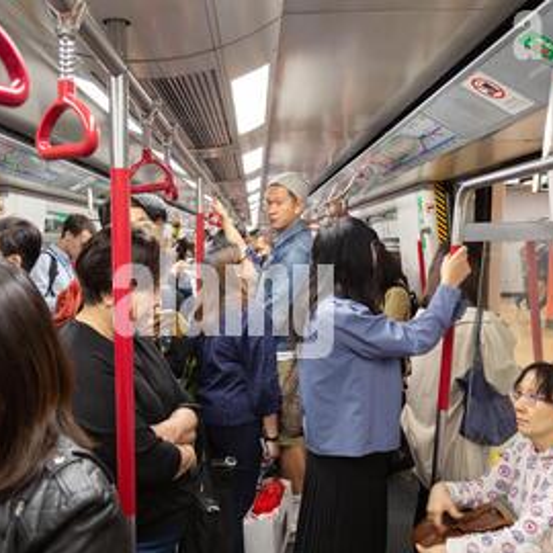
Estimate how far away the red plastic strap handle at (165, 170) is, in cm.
233.2
